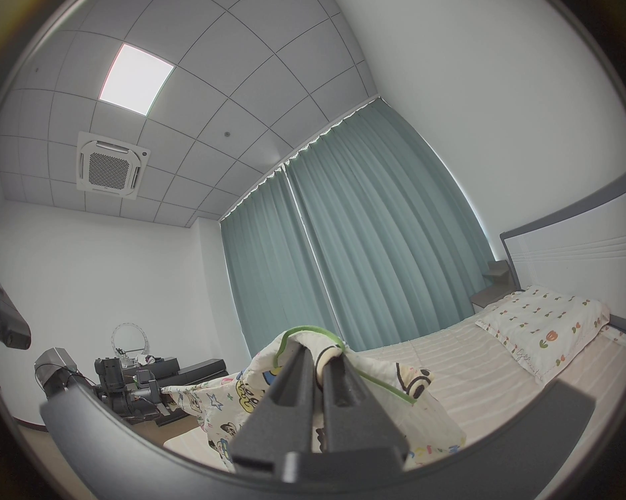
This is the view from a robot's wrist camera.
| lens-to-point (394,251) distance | 5.0 feet |
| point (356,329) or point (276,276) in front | point (356,329) |
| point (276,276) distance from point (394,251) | 4.8 feet |
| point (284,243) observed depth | 7.2 feet |
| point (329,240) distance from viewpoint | 6.2 feet |
